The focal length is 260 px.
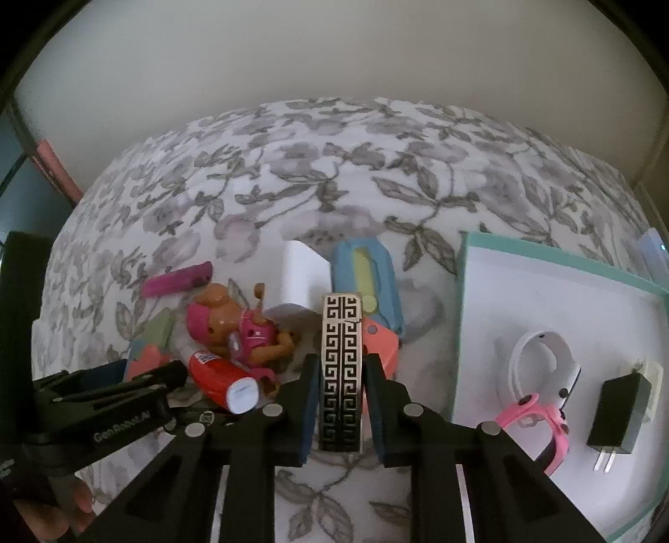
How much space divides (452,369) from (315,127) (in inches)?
12.32

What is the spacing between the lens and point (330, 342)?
0.118m

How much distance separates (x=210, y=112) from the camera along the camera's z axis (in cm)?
40.7

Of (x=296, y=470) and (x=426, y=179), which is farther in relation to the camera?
(x=426, y=179)

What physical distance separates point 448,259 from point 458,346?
0.251ft

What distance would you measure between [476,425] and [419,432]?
0.274 feet

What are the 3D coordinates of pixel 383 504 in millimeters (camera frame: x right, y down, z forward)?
(25, 121, 110)

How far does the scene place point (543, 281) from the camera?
151 millimetres

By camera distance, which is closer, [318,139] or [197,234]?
[197,234]

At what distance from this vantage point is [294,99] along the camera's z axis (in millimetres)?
368

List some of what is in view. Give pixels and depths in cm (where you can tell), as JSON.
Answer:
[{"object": "black-and-silver patterned bangle", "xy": [341, 372]}, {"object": "floral cloth", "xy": [335, 175], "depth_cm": 22.8}, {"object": "tray", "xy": [544, 300], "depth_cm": 14.5}]

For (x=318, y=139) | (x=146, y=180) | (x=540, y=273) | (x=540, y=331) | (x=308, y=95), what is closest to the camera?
(x=540, y=331)

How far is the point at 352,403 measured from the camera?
10.6 cm

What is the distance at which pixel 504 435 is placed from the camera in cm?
6.0

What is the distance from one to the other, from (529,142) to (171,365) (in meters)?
0.470

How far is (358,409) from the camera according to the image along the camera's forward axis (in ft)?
0.347

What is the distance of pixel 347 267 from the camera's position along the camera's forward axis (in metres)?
0.165

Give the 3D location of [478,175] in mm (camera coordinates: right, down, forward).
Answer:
(138, -118, 208)
